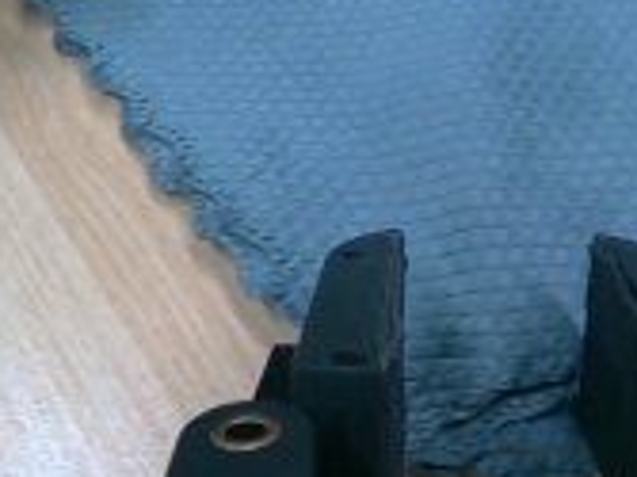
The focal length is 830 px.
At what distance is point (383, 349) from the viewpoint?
0.073 metres

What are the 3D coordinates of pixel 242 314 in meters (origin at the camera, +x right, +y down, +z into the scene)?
(-0.010, 0.011, 0.121)

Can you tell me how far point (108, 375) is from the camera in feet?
0.394

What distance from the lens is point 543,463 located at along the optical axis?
91 mm

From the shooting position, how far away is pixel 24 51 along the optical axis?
0.158m

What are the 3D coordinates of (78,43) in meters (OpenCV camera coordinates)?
(-0.042, -0.034, 0.156)

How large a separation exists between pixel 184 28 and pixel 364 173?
5.1 cm

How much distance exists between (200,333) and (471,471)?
0.046 metres

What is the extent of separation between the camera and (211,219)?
0.121m

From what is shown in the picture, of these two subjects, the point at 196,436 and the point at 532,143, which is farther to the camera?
the point at 532,143

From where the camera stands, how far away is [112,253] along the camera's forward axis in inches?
5.18

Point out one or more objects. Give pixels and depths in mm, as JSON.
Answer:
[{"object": "cloth", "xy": [539, 51], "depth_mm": 130}]

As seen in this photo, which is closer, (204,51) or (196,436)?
(196,436)

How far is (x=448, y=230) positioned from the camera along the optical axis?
0.108 metres

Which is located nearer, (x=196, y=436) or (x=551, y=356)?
(x=196, y=436)

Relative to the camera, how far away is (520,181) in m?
0.112

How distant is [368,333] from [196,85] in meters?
0.077

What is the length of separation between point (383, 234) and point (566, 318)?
2.5cm
